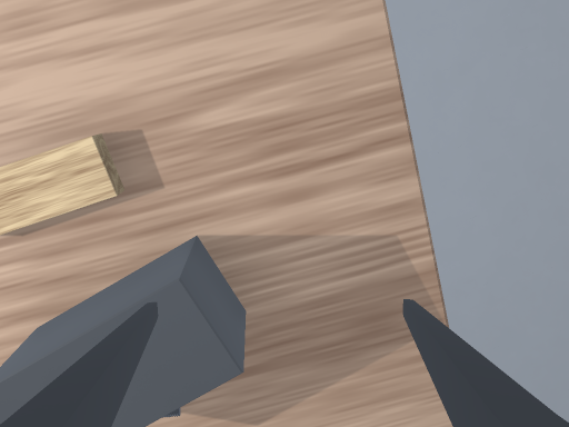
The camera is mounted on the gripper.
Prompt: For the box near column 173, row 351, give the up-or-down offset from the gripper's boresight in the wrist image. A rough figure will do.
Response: down by 55mm

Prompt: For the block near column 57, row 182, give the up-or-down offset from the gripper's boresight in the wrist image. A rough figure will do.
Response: up by 13mm

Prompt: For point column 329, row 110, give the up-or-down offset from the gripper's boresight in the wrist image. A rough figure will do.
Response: up by 48mm

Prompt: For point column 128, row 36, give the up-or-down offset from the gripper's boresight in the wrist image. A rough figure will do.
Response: up by 87mm

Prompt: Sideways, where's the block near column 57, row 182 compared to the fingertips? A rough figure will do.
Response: left by 114mm

